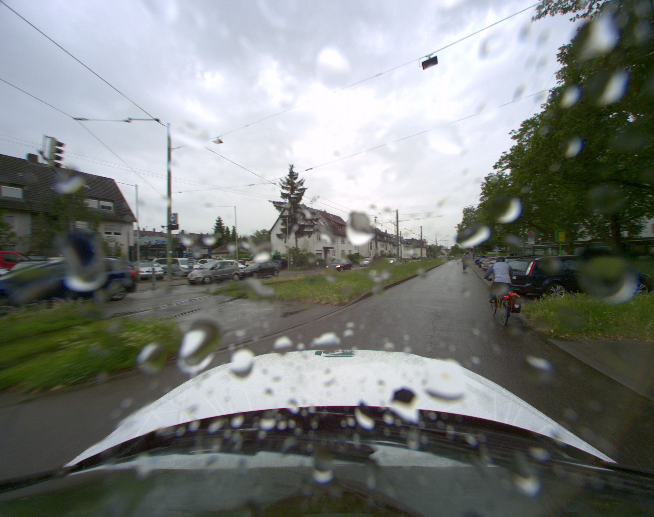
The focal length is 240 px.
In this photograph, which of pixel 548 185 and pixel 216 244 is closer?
pixel 548 185

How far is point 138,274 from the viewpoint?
1027 cm

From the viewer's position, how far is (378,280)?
12726 mm

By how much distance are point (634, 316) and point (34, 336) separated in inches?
470

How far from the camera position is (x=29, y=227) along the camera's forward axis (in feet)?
84.6

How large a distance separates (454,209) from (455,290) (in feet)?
105

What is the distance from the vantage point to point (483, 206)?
109 feet

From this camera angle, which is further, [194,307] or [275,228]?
[275,228]

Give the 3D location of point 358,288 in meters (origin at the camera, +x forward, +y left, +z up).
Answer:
(9.79, -1.06, -1.23)

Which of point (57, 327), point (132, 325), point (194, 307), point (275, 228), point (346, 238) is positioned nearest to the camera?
point (132, 325)

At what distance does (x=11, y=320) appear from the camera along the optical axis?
18.9 ft

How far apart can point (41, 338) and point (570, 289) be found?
14101 millimetres

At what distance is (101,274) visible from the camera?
362 inches

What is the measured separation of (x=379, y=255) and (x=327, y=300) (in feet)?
220

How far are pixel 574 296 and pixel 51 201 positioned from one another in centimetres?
4156

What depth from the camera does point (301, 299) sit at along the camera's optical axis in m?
8.52

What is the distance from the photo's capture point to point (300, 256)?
112 ft

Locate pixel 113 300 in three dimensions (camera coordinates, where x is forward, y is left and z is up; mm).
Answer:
(9669, 8604, -1699)

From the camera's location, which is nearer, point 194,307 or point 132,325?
point 132,325

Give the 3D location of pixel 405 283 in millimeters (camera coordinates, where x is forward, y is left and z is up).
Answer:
(13643, -4128, -1447)

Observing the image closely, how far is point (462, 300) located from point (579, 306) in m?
3.05

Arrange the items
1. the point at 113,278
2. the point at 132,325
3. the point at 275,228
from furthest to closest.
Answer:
the point at 275,228 > the point at 113,278 > the point at 132,325

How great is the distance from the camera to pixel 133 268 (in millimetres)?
10241
